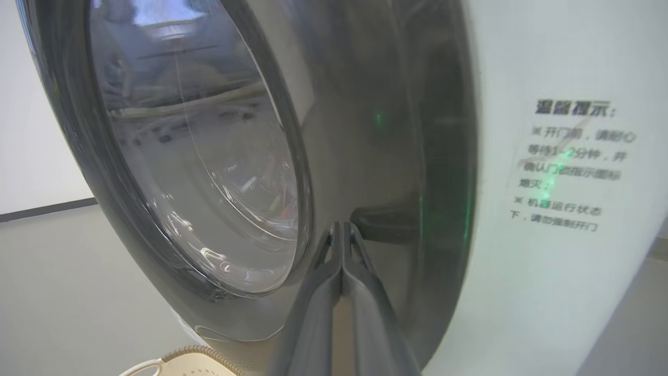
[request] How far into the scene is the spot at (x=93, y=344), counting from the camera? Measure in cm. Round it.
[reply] 55 cm
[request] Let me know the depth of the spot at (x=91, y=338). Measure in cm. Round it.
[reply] 56 cm
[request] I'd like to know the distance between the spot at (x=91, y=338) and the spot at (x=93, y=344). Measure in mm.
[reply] 22 mm
